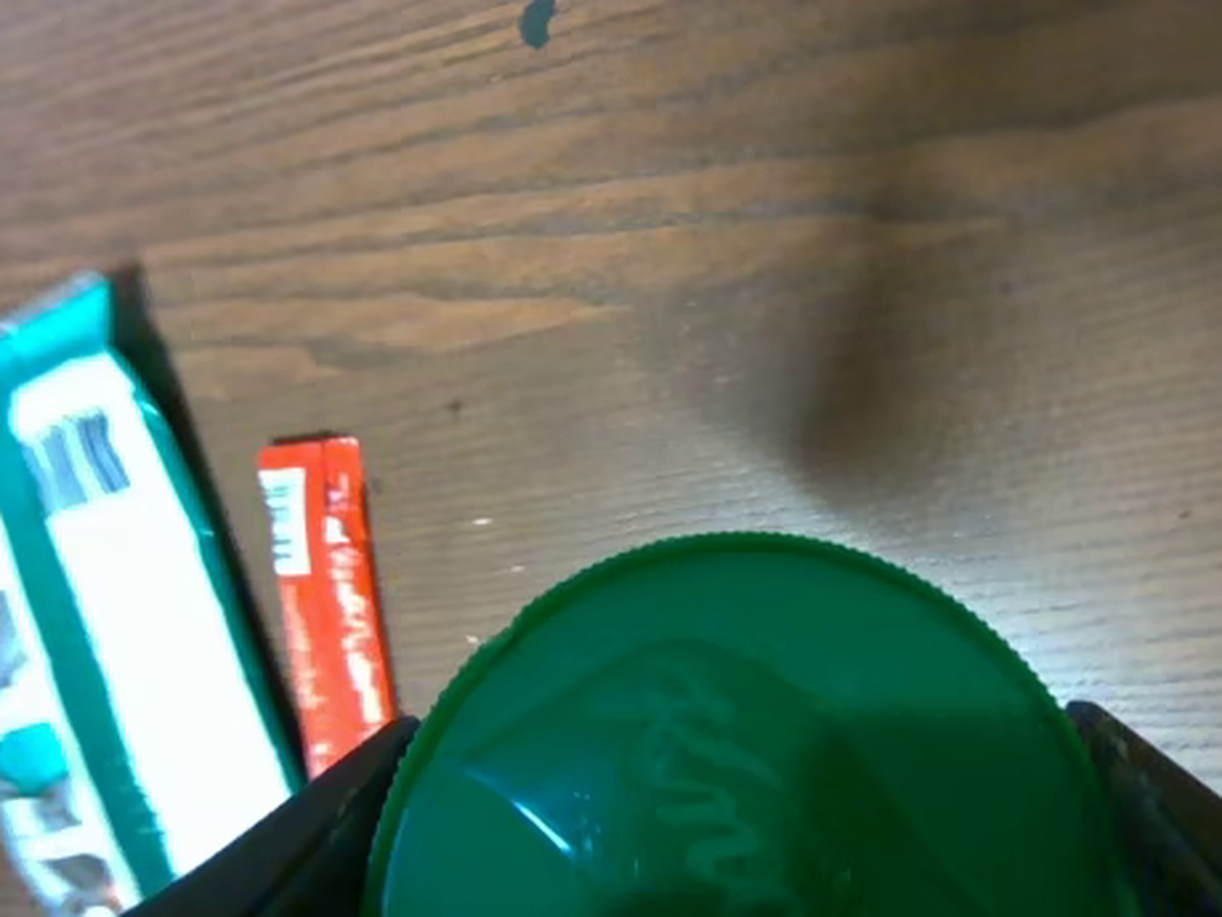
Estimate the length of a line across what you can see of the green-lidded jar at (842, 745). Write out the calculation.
Actual span ≈ 5.5 cm
Edge pixels: (413, 745), (1079, 745)
Span in pixels = 1079 - 413 = 666 px
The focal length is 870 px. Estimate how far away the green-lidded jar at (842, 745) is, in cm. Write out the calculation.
Distance from the camera = focal length × actual span / span in pixels = 870 × 5.5 / 666 = 7.2 cm
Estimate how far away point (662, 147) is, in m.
0.234
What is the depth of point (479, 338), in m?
0.254
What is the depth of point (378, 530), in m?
0.271
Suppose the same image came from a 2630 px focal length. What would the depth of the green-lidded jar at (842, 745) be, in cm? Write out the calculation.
Distance from the camera = focal length × actual span / span in pixels = 2630 × 5.5 / 666 = 21.7 cm
